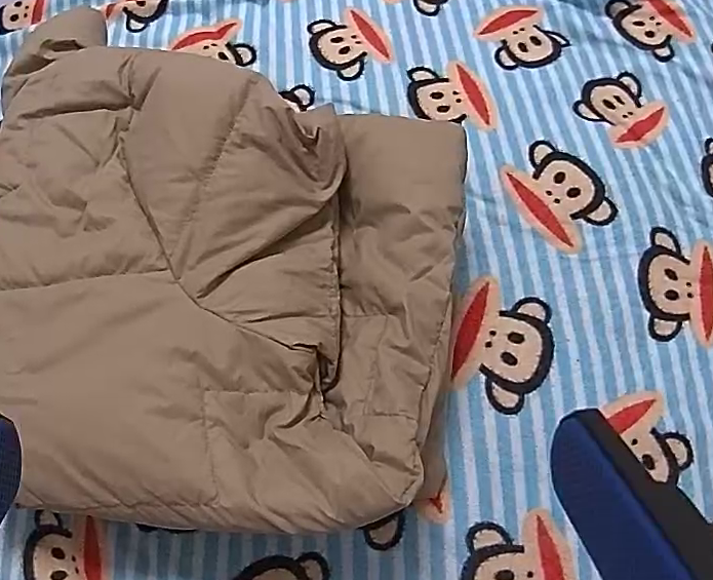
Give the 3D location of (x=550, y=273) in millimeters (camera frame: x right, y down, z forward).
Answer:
(127, -9, 398)

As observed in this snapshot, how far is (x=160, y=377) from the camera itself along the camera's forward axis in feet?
0.98

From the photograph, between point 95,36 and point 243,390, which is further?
point 95,36

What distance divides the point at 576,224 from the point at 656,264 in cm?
6.3

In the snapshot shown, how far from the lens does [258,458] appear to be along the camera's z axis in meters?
0.29

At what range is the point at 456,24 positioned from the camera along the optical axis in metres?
0.52

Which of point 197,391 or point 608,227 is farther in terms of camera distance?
point 608,227

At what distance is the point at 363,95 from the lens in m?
0.49

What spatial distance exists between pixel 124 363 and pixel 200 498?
3.15 inches

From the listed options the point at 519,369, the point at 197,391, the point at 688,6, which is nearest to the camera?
the point at 197,391

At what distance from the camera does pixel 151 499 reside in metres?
0.28

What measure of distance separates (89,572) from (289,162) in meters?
0.28

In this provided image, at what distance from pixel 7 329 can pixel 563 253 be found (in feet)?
1.15

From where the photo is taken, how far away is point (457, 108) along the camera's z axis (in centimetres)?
47.3

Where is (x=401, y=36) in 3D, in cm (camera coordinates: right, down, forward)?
(4.3, -21.9, 51.6)

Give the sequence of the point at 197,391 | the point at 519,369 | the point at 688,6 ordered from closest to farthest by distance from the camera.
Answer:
1. the point at 197,391
2. the point at 519,369
3. the point at 688,6

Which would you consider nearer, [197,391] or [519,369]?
[197,391]

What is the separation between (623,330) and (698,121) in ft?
0.69

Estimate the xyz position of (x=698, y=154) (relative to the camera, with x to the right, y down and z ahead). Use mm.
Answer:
(274, -100, 438)

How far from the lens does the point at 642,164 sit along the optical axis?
43.5 centimetres

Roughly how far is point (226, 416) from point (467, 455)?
14.6 centimetres

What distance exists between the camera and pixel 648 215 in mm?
410

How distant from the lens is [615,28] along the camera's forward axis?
0.50 metres
